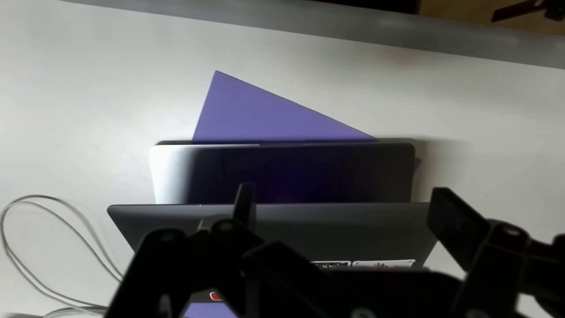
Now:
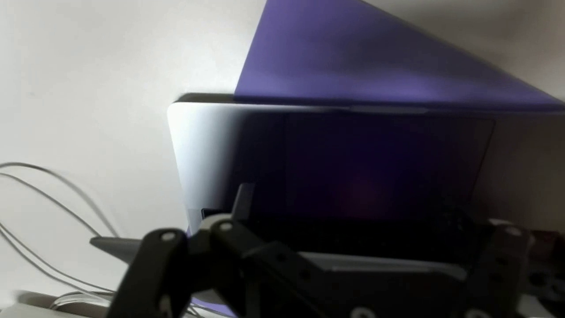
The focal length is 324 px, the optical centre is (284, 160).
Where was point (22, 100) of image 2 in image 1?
[51, 149]
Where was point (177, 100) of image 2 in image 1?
[155, 144]
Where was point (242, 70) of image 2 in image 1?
[197, 125]
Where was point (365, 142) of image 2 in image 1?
[272, 165]
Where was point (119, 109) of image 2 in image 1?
[117, 152]
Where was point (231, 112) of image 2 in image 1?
[189, 150]
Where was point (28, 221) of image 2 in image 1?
[34, 242]
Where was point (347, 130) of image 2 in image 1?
[260, 158]
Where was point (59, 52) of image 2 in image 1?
[83, 118]
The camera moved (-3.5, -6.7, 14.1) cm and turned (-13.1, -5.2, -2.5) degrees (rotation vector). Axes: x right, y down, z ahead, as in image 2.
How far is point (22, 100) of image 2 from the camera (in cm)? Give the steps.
Same point in image 1: (51, 149)
Lens distortion: small
With the camera's turn undone = (51, 149) rotated by (13.1, 5.2, 2.5) degrees = (88, 66)
Disparity in x = 88 - 22 = 66 px
Pixels from centre = 88 - 284 = -196 px
Depth = (focal length · move right - pixels from centre · move ahead) / disparity = (324 · (-3.5) - (-196) · 14.1) / 66 = (-1134 - (-2763.6)) / 66 = 1629.6 / 66 = 24.7 cm
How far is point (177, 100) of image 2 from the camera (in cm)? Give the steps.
Same point in image 1: (155, 144)
Lens distortion: small
With the camera's turn undone = (155, 144) rotated by (13.1, 5.2, 2.5) degrees = (186, 64)
Disparity in y = 64 - 100 = -36 px
Pixels from centre = 64 - 160 = -96 px
Depth = (focal length · move down - pixels from centre · move ahead) / disparity = (324 · (-6.7) - (-96) · 14.1) / (-36) = (-2170.8 - (-1353.6)) / (-36) = -817.2 / (-36) = 22.7 cm
